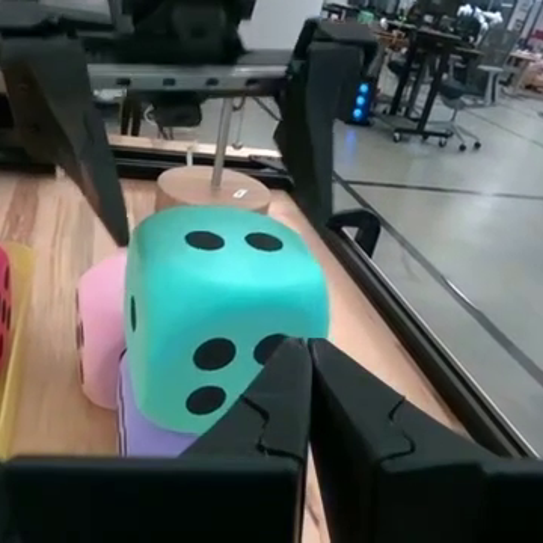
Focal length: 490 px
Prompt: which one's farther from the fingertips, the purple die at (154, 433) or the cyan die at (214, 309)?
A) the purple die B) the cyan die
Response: A

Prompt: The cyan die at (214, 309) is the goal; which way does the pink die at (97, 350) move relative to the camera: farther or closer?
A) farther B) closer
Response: B

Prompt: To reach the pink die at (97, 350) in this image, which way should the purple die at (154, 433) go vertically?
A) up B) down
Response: A

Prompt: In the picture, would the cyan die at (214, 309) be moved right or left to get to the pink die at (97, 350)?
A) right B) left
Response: B

